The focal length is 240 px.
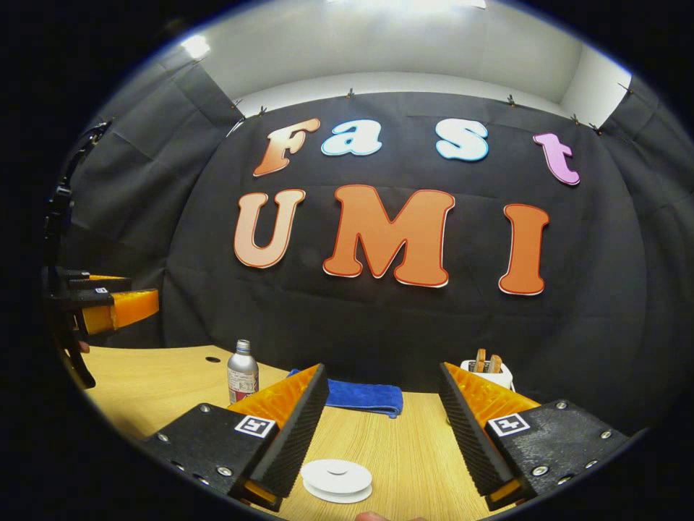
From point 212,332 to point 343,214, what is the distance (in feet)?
2.245

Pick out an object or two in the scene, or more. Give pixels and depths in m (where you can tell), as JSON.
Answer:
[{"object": "bottle", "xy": [242, 372], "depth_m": 0.331}, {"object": "folded blue towel", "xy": [359, 394], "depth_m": 0.498}, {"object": "white teacup lid", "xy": [337, 478]}, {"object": "wooden table", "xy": [155, 376]}]

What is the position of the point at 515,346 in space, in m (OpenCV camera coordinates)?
(0.454, 0.270, 0.458)

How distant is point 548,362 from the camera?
1.322ft

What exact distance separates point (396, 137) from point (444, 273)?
1.804 feet

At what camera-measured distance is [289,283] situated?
0.678 metres

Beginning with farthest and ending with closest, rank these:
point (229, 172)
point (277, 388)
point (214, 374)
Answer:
point (229, 172) > point (214, 374) > point (277, 388)

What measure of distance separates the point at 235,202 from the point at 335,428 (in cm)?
88.5

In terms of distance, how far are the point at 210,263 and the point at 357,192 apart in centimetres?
62.4

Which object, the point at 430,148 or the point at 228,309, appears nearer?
the point at 430,148

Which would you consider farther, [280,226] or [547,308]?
[280,226]

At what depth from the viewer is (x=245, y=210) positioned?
77.2cm

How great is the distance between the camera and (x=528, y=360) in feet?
1.423

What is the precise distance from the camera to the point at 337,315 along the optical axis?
621 mm

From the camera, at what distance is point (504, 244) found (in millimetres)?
505

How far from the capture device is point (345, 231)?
2.125 ft

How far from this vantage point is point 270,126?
0.890m

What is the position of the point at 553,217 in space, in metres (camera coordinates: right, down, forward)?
(0.599, -0.155, 0.457)
